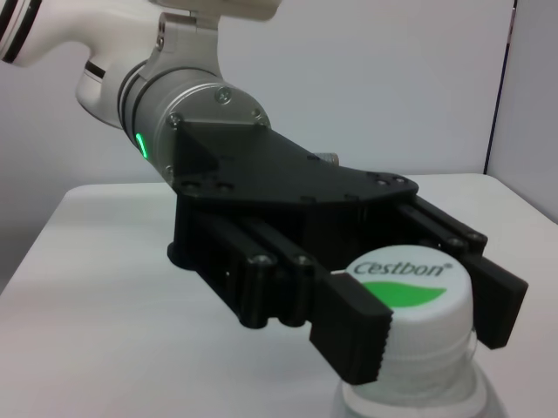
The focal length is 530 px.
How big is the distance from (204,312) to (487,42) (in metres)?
0.534

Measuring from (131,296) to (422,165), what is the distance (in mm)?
480

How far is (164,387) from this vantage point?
1.257ft

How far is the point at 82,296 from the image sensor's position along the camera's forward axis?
48.2 centimetres

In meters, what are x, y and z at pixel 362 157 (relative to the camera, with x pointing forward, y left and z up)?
(0.767, -0.112, 0.077)

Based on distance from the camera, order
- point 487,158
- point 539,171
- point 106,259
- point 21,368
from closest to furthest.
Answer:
point 21,368, point 106,259, point 539,171, point 487,158

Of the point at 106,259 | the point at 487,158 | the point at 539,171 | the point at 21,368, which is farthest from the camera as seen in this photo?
the point at 487,158

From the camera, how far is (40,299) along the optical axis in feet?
1.567

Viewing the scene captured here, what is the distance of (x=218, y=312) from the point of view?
465mm

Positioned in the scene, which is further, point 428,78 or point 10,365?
point 428,78

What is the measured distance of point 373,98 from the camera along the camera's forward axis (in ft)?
2.396

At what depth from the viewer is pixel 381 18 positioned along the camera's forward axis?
68.6cm

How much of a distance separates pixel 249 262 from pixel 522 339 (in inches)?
14.41

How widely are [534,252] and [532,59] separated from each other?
0.265 metres

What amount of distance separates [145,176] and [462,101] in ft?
1.498

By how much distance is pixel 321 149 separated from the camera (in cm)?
75.5

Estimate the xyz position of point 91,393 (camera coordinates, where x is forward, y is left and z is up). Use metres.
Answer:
(0.376, 0.137, -0.129)

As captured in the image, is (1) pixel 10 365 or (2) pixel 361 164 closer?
(1) pixel 10 365

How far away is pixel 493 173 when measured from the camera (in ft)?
2.581

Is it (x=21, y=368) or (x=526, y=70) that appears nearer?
(x=21, y=368)

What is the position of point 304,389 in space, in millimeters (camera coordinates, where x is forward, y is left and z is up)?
(383, -14, -130)

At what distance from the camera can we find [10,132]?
0.670 m

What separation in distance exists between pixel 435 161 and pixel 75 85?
505mm
